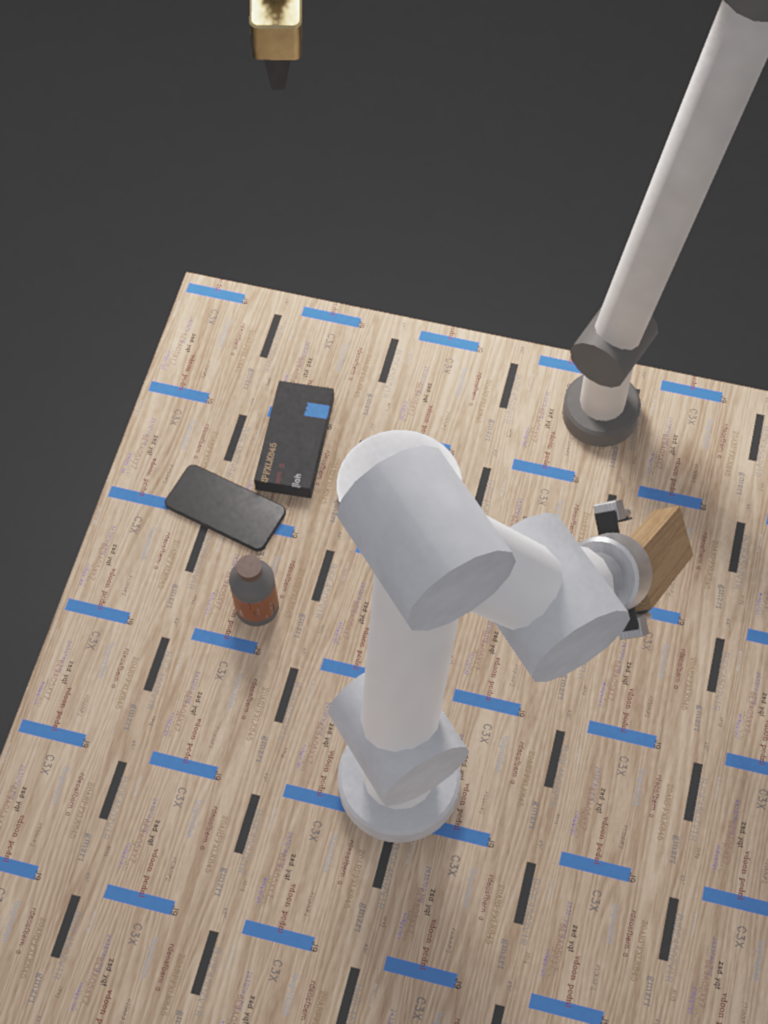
- What's the distance from my viewpoint to the phone located at (225, 507)?
- 6.9 feet.
- I need to know which is nearer the camera, the spot at pixel (414, 735) or the bottle located at (254, 591).
- The spot at pixel (414, 735).
- Quick one: how much further out is the spot at pixel (210, 171) than the spot at pixel (466, 732)?
- 4.3 feet.
- Which one's further back, the spot at pixel (86, 1002) or the box located at (294, 439)?
- The box located at (294, 439).
- For this image, determine the depth of the spot at pixel (711, 459).
- 7.0 feet.
